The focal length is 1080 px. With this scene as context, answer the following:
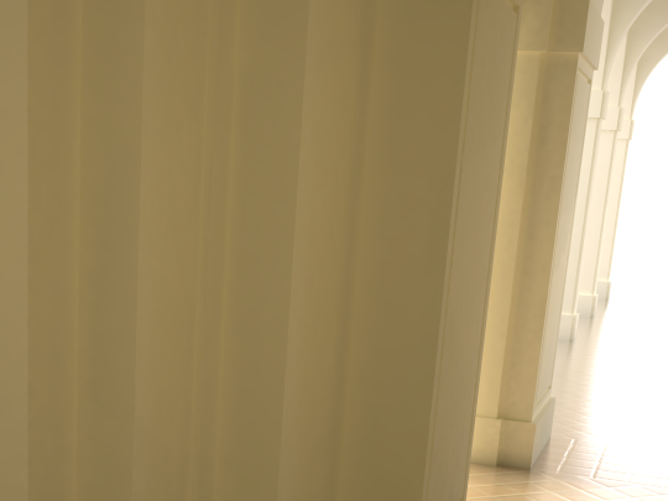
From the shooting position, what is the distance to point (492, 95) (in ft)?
20.3

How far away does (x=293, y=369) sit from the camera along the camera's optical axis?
483cm

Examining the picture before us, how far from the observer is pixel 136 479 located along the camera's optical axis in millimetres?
4161

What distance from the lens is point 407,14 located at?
553cm

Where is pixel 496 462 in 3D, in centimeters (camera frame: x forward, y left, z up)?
(991, -150, -192)

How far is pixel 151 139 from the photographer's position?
4.12 metres

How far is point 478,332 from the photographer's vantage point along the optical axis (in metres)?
6.63

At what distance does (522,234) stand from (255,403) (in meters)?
5.54

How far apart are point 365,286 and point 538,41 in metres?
4.68

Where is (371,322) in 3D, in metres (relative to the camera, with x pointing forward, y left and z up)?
(5.64, -0.20, -0.37)

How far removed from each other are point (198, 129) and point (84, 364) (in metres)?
1.06

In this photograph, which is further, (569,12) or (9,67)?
(569,12)

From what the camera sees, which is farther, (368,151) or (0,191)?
(368,151)

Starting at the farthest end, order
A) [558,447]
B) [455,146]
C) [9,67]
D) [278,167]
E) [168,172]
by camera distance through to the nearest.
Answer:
1. [558,447]
2. [455,146]
3. [278,167]
4. [168,172]
5. [9,67]

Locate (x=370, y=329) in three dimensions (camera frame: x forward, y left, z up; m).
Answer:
(5.64, -0.19, -0.40)

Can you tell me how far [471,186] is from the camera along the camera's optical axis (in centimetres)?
592

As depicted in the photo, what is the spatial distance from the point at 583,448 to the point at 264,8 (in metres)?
7.37

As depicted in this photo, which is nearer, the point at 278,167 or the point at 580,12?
the point at 278,167

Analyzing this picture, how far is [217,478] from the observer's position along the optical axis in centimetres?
485

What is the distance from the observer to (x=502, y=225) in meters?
9.83

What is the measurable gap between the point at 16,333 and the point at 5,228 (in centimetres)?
37

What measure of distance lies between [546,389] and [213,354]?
6617 mm

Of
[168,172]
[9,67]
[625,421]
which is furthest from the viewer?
[625,421]
